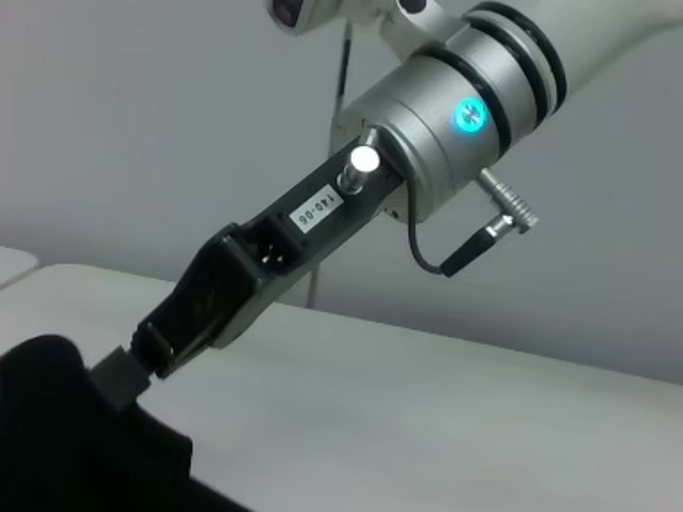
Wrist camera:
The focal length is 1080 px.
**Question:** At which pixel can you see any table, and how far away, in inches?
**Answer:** (576, 473), 23.8 inches

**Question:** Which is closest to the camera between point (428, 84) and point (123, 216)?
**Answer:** point (428, 84)

